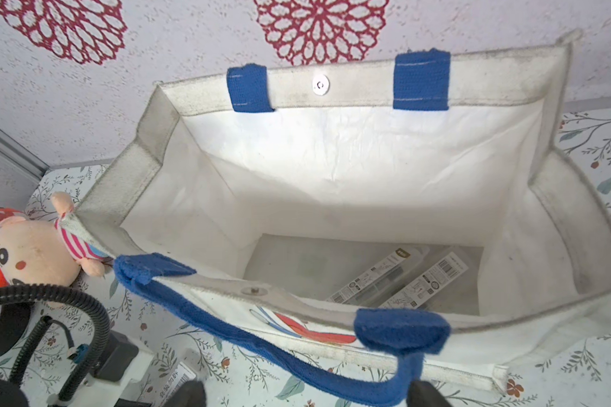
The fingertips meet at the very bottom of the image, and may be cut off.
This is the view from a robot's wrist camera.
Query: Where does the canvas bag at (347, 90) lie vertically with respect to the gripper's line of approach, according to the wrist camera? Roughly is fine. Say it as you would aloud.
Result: up seven centimetres
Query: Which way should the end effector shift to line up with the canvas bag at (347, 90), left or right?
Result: right
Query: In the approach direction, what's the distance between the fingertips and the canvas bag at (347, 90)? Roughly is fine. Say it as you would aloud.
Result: twenty centimetres
